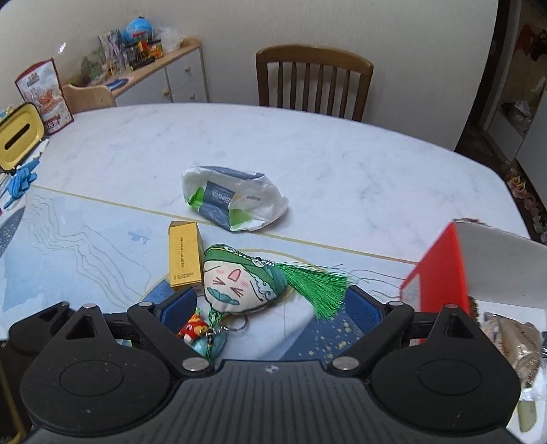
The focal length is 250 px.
Tell me the distance from the viewpoint to the surface at (x=374, y=121). Report lengths in centimetres. -> 105.8 cm.
Say which is nearer to the lens: the surface at (x=206, y=272) or the surface at (x=229, y=152). -> The surface at (x=206, y=272).
Okay, how far behind the surface at (x=349, y=178) does the surface at (x=445, y=131) sit? Report lengths in centimetres. -> 62.3 cm.
Guess how far the surface at (x=183, y=109) is from the lens. Report lengths in centimetres. -> 49.4 cm.
Checking: how far is the surface at (x=396, y=47) from my camera right now? Report lengths in centimetres. -> 75.7 cm.
How far does the surface at (x=229, y=152) sit from the surface at (x=396, y=47)? Report lengths in centimetres. -> 92.4 cm.
